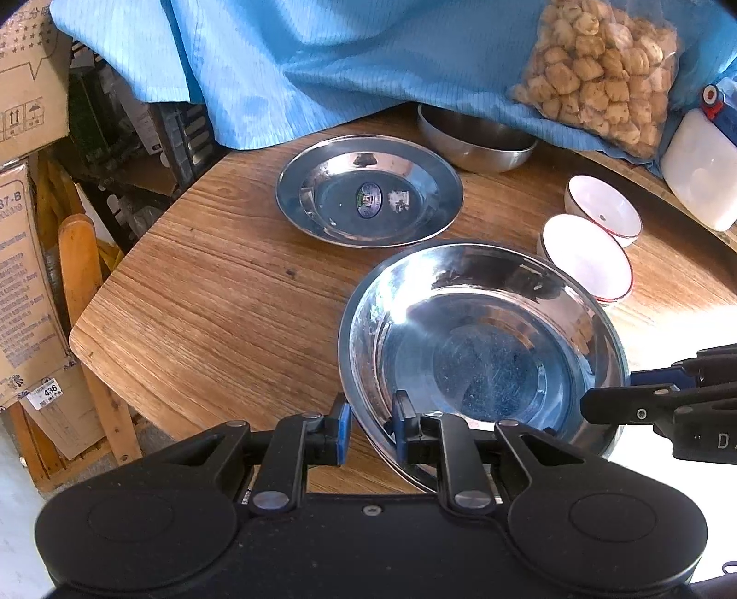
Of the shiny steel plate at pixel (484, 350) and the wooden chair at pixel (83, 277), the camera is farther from the wooden chair.
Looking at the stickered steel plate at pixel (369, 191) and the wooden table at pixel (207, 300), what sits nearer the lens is the wooden table.
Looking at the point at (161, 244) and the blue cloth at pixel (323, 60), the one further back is the blue cloth at pixel (323, 60).
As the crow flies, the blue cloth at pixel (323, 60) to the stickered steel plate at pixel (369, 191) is 19 cm.
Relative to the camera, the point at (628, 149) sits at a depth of 25 cm.
